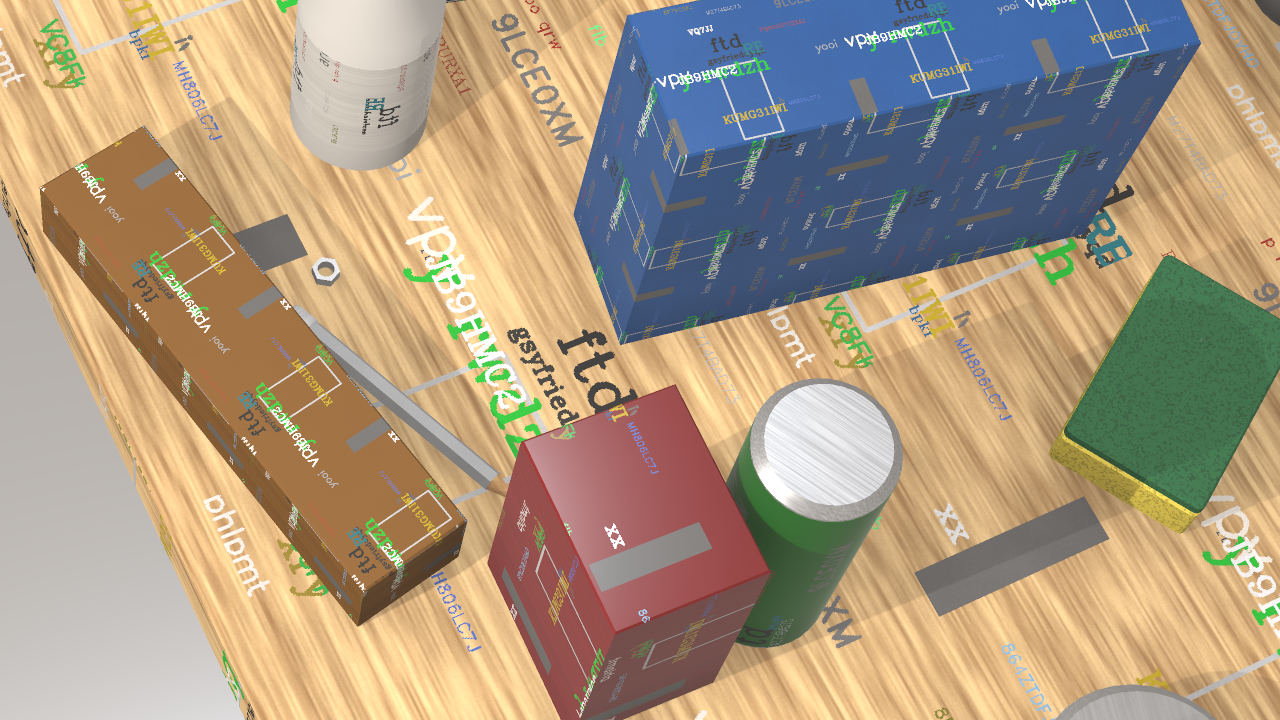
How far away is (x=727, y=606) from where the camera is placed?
0.97 metres

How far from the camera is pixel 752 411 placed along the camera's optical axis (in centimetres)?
111.4

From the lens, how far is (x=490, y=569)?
106.8cm

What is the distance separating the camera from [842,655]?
107.6 cm

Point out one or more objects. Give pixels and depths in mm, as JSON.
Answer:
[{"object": "sponge", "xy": [1172, 395], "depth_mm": 1114}, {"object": "can", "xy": [811, 496], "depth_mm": 954}]

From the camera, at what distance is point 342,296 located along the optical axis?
110.9 centimetres

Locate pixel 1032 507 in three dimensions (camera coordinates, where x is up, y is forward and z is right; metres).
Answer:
(-0.058, 1.115, 0.154)

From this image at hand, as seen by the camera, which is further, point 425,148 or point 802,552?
point 425,148

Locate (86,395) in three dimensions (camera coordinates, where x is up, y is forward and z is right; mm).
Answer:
(-22, 1777, -345)

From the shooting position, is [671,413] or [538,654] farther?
[538,654]

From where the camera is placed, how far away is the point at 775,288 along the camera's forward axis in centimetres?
111.7

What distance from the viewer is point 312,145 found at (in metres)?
1.13

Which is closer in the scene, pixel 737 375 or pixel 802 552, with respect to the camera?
pixel 802 552

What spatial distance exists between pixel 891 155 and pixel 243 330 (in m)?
0.25

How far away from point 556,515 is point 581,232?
20.3 cm

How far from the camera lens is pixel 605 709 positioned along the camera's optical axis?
102.6 cm

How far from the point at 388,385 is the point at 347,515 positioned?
0.243ft

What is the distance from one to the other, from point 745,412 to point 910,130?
0.483 ft
